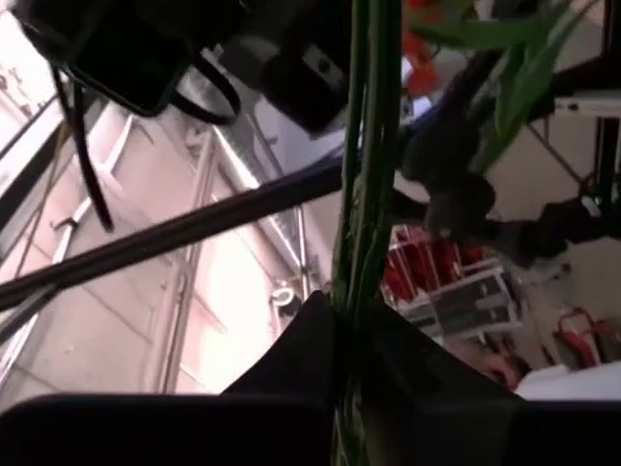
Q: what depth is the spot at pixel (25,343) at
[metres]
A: roughly 2.00 m
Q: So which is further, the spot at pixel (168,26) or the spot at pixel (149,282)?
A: the spot at pixel (149,282)
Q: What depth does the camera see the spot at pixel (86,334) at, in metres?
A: roughly 2.39 m
